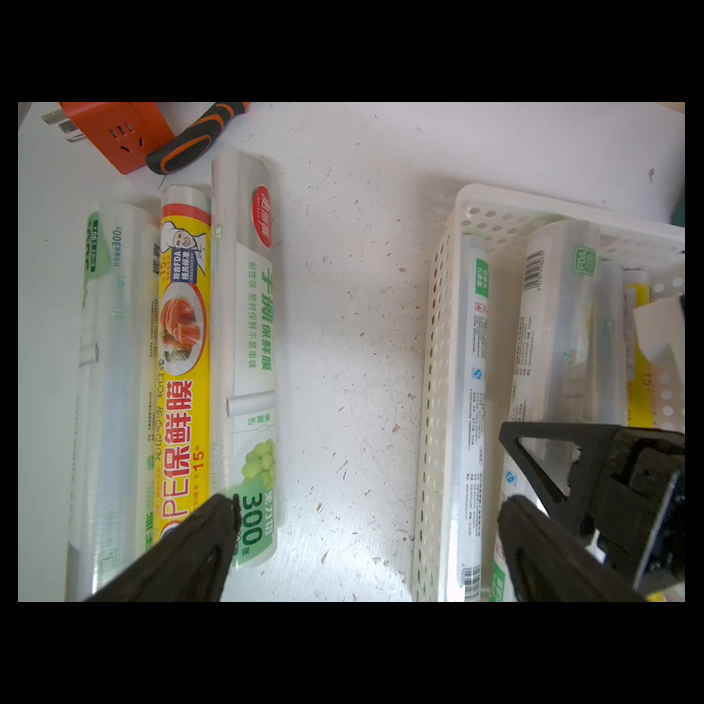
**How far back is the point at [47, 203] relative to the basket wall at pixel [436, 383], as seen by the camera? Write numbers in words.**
thirty-five millimetres

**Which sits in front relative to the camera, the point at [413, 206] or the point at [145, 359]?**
the point at [145, 359]

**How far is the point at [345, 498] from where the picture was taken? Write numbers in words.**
two hundred fifty-three millimetres

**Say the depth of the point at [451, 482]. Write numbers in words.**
one hundred ninety-three millimetres

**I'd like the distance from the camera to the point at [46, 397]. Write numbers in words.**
two hundred forty-five millimetres

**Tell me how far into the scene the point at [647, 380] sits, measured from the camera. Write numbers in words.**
two hundred fifty-six millimetres

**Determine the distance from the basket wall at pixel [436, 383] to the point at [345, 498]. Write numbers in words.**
one hundred twenty-seven millimetres

